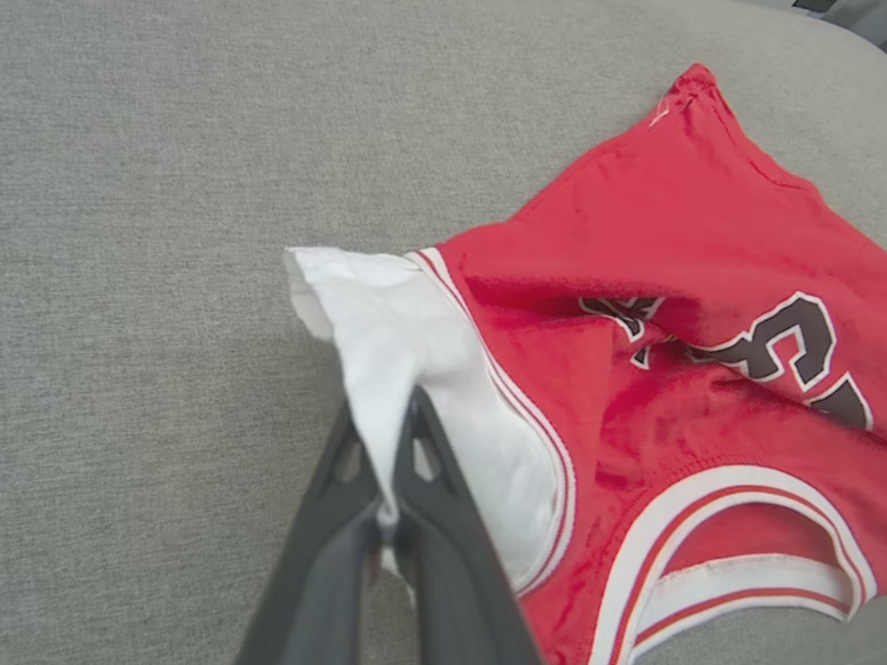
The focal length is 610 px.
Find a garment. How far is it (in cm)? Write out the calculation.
Pixel: (741, 418)
Endpoints: (614, 138), (830, 613)
Size in the image = sqrt((830 - 614)^2 + (613 - 138)^2) = 522 px
Actual size ≈ 25.1 cm
Distance = focal length * actual size / size in the image = 610 * 25.1 / 522 = 29.3 cm
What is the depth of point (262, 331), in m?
0.237
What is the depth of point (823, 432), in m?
0.283
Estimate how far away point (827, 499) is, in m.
0.269
